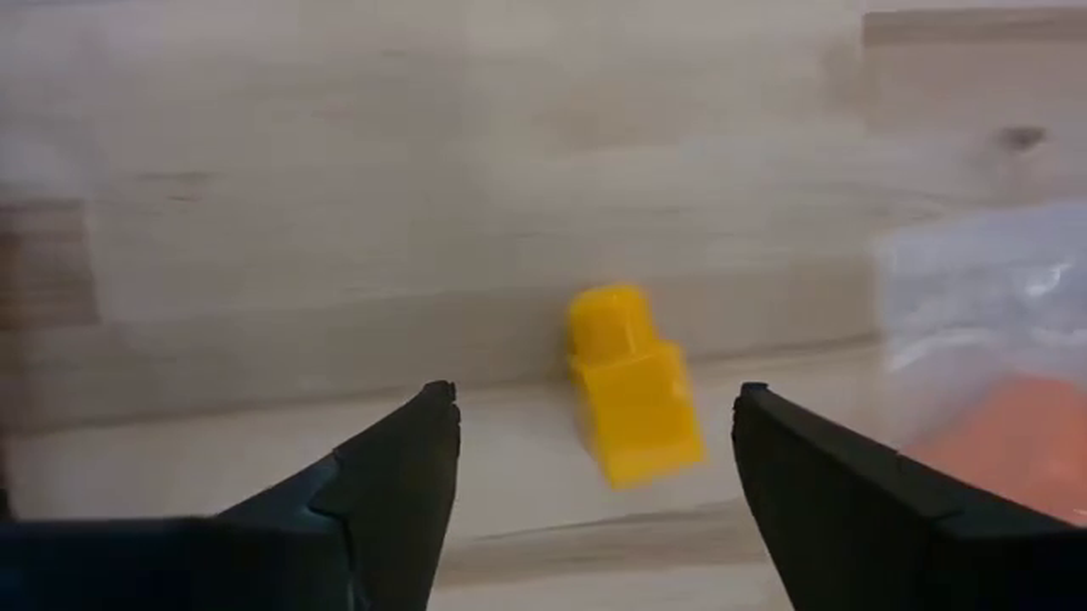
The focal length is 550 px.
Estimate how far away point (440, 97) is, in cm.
17.9
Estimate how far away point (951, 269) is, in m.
0.21
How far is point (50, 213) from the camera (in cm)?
16.6
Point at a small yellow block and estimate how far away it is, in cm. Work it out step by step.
Pixel: (629, 365)
Edge pixels: (608, 287), (655, 476)
Size in the image = √((655 - 608)² + (476 - 287)²) = 195 px
Real size ≈ 6.1 cm
Depth = focal length × real size / size in the image = 550 × 6.1 / 195 = 17.2 cm
